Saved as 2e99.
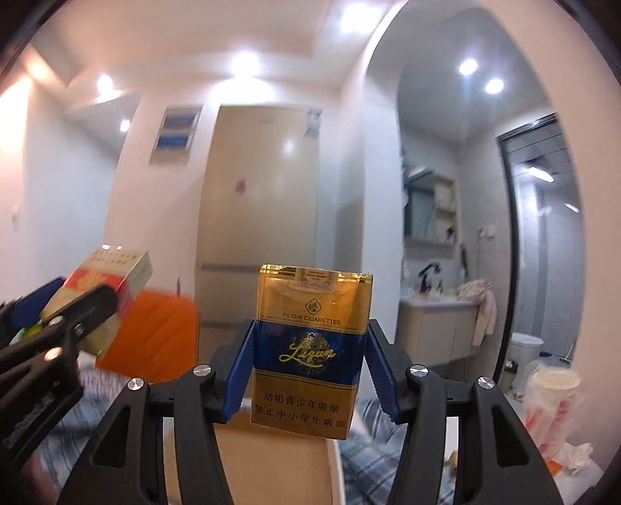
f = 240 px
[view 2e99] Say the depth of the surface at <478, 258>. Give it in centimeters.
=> 162 cm
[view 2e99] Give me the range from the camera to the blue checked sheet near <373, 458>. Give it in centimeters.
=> 21 cm
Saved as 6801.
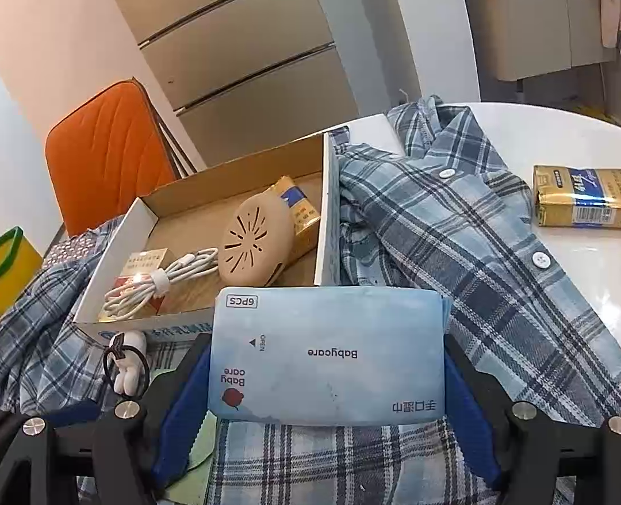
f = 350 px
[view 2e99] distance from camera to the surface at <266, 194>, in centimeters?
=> 99 cm
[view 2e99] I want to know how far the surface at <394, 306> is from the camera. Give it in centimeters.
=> 119 cm
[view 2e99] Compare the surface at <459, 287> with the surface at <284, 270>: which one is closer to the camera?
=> the surface at <284, 270>
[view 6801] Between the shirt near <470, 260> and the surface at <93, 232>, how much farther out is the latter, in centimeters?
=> 29 cm
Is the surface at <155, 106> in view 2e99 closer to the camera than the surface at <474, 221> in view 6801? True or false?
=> false
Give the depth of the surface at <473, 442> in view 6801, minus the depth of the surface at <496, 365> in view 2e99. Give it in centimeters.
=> -121 cm
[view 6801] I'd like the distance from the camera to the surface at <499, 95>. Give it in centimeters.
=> 145 cm
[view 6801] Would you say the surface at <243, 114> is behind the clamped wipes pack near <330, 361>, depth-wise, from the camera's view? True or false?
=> true
